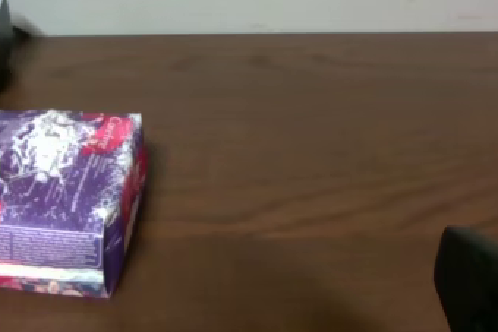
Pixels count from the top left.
Prompt: Would the gripper still be short of the box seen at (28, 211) after advancing 30 cm in the direction it points?
Response: no

Prompt: Measure the sideways offset of the box from the jaws. Round it. Answer in a sentence.
Response: The side offset from the fingertips to the box works out to 9 cm to the left.

